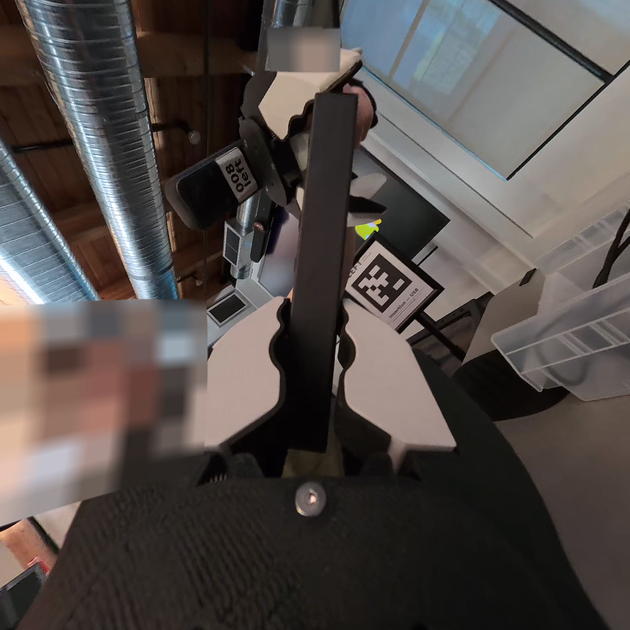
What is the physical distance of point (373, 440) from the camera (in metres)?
0.07

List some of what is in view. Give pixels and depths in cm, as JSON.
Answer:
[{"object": "framed marker sign", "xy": [385, 283], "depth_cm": 92.7}, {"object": "hub", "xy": [324, 238], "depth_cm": 11.6}]

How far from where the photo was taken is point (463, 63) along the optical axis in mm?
2030

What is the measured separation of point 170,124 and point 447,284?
3.21 metres

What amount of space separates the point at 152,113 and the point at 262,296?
296.3 cm

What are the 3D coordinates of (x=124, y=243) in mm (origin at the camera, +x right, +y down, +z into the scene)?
(-1693, -634, 2350)

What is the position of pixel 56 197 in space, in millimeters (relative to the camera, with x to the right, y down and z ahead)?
(-2239, -1023, 2293)

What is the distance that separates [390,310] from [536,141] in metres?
2.18

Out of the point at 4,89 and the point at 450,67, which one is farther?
the point at 450,67

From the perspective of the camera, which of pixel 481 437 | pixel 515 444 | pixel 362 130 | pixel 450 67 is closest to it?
pixel 481 437

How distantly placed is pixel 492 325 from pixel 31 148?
3.01 metres

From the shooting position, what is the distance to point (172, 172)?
9.512 ft

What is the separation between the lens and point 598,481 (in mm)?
192

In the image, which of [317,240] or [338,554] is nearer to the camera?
[338,554]

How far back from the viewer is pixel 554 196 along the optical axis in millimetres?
2064

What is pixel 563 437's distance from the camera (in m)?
0.24

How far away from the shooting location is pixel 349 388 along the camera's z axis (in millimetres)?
79

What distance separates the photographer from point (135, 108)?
162.6 centimetres
